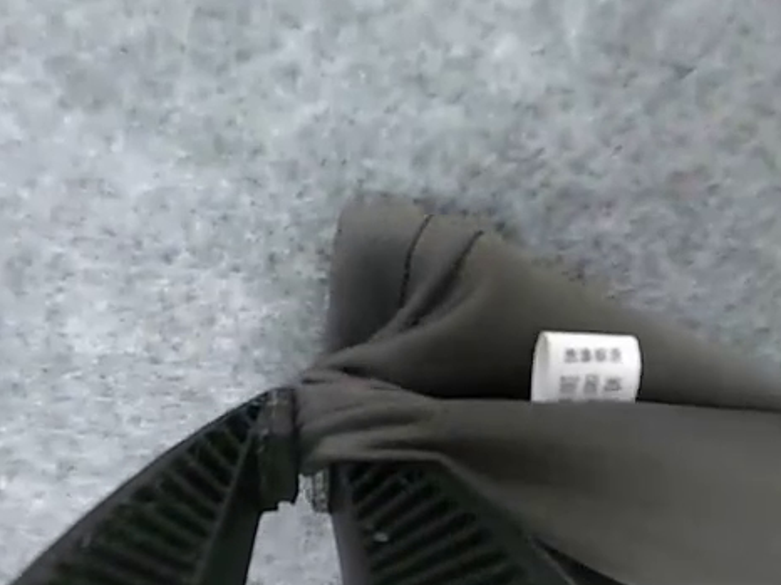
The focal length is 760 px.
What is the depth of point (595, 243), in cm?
11.4
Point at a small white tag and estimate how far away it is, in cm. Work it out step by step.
Pixel: (580, 366)
Edges: (533, 367), (641, 367)
Apparent size = 641 − 533 = 108 px
Physical size ≈ 1.6 cm
Distance = focal length × physical size / apparent size = 760 × 1.6 / 108 = 11.3 cm
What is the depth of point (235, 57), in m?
0.102
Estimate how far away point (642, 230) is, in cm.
11.3
